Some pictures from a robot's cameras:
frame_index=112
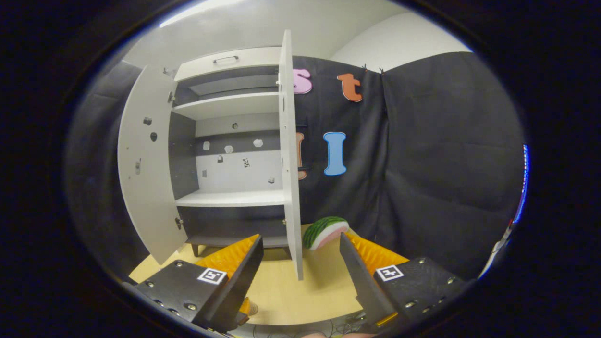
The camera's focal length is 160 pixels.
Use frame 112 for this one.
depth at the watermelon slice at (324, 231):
75.2 centimetres
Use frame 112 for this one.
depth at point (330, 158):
94.2 centimetres
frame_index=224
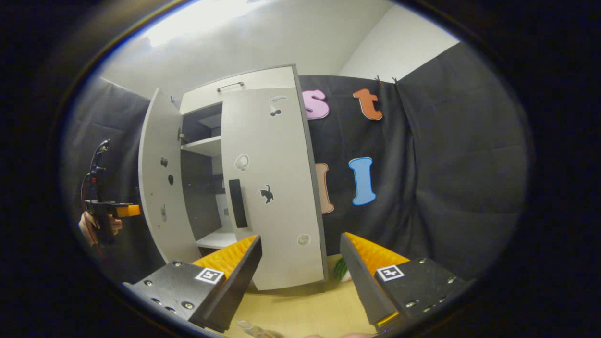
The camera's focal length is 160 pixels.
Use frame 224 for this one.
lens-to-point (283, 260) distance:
42.1 centimetres
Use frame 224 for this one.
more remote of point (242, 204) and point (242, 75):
point (242, 75)
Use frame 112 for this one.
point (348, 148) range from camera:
96.6 centimetres
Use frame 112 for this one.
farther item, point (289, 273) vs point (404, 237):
point (404, 237)
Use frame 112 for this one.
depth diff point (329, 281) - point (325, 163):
-45.6 centimetres
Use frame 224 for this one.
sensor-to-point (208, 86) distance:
49.5 centimetres
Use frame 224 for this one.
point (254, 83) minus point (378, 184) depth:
-35.3 centimetres
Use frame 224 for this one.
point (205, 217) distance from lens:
57.1 centimetres
